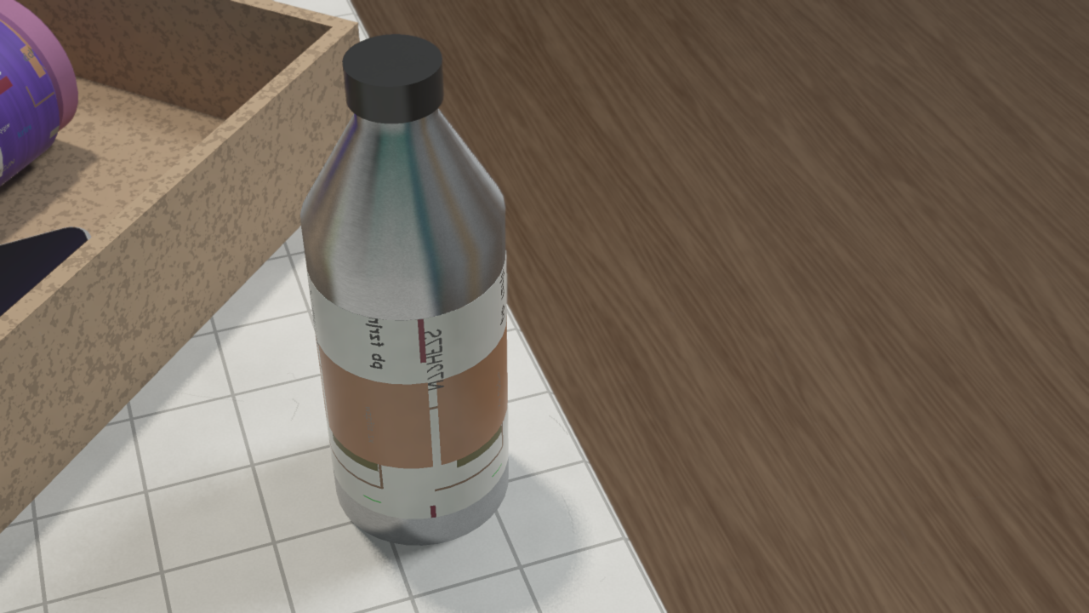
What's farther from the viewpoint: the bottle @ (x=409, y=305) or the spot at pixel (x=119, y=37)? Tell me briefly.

I'd go with the spot at pixel (x=119, y=37).

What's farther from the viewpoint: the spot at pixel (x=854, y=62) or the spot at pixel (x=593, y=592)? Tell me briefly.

I'd go with the spot at pixel (x=854, y=62).

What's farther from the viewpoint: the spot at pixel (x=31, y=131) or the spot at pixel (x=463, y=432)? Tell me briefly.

I'd go with the spot at pixel (x=31, y=131).

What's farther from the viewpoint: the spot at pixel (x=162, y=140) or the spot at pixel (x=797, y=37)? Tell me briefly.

I'd go with the spot at pixel (x=797, y=37).

